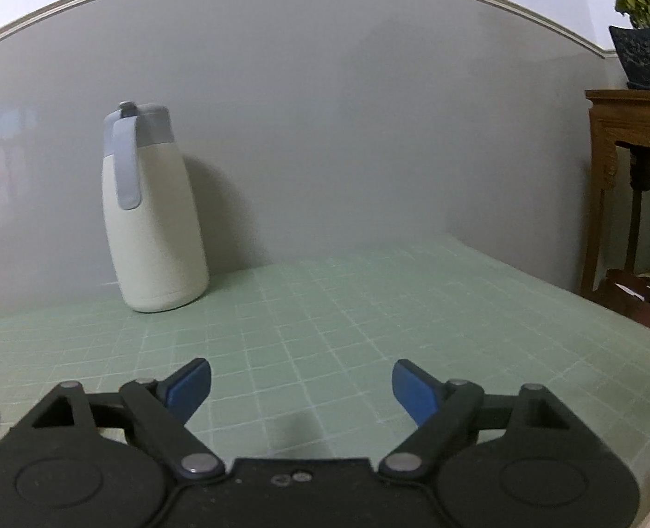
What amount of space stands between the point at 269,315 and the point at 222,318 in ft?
0.186

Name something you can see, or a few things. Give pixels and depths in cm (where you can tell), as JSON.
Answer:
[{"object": "grey wall", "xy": [358, 130], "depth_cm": 55.6}, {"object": "potted plant", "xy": [643, 32]}, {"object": "wooden stand", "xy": [636, 167]}]

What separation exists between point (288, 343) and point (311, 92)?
41.0 cm

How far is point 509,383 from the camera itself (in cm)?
22.6

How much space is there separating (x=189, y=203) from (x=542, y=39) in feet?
3.042

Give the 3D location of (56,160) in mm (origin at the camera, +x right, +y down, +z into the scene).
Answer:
(-437, -180, 422)

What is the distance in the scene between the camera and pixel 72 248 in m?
0.466

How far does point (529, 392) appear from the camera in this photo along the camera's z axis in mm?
81

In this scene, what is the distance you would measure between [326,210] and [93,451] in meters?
0.544

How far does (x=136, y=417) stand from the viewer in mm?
67

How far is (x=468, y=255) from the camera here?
52.0 cm

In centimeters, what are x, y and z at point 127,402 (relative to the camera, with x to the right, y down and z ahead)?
(-5.0, 3.5, 7.2)

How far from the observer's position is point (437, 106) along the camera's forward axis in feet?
1.916

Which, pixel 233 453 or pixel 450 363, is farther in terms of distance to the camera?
pixel 450 363

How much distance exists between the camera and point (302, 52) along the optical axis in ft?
1.624

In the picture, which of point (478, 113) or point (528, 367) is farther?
point (478, 113)

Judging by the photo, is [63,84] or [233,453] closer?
[233,453]

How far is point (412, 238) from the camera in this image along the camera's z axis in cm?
63.4
